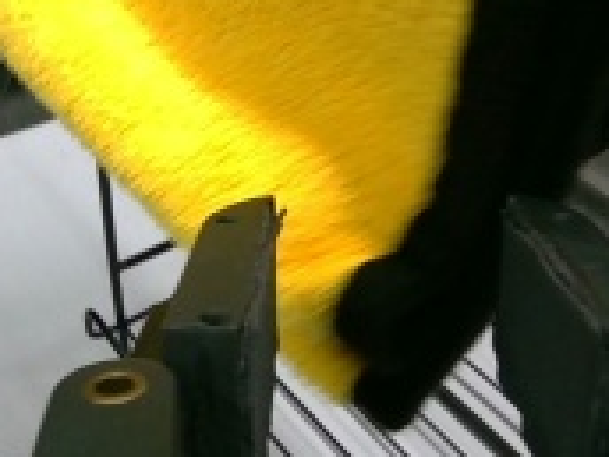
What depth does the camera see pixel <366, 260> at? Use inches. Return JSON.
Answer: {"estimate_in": 5.3}
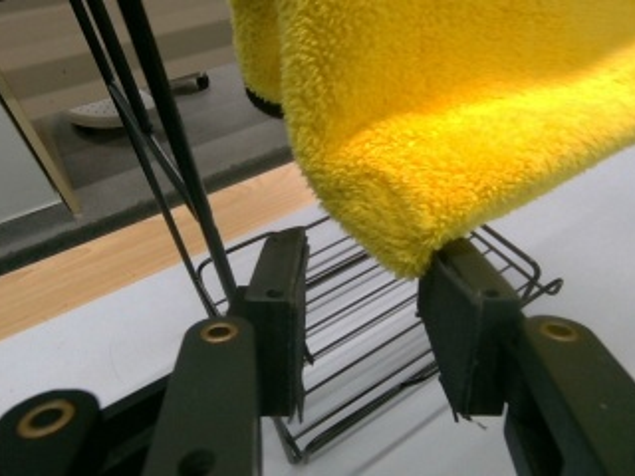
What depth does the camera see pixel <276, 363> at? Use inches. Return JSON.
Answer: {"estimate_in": 3.0}
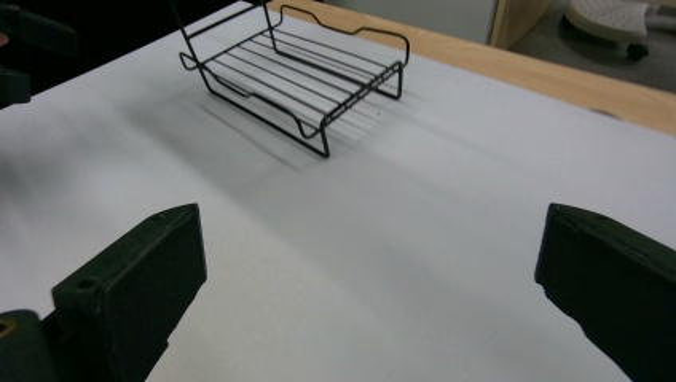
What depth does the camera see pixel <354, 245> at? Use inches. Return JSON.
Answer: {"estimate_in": 9.7}
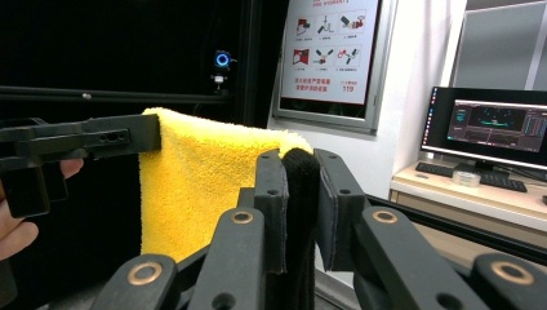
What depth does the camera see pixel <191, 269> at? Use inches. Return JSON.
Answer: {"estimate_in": 2.7}
